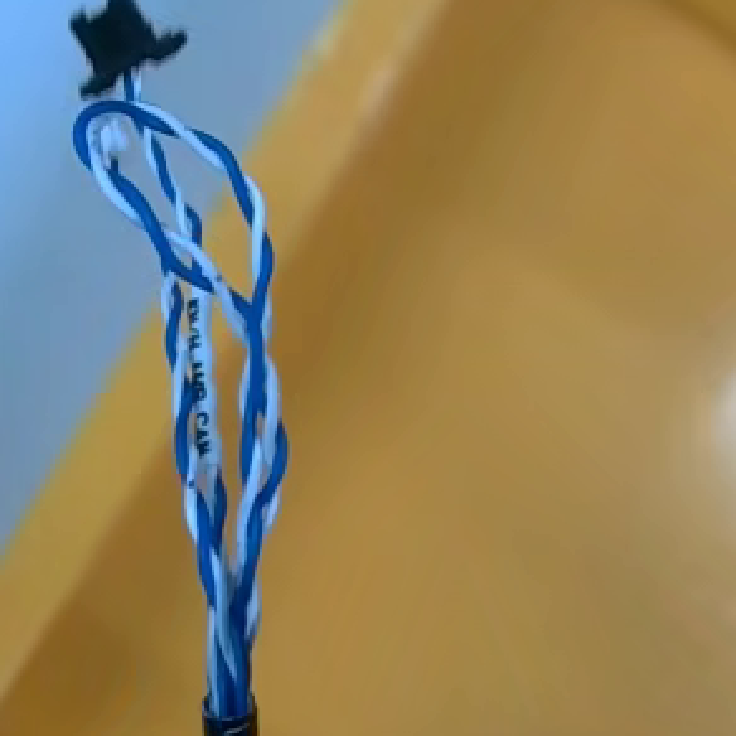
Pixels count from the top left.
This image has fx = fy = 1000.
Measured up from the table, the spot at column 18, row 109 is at 0.0 cm.
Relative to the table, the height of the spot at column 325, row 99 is 5.7 cm.
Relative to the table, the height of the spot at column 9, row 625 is 6.6 cm.
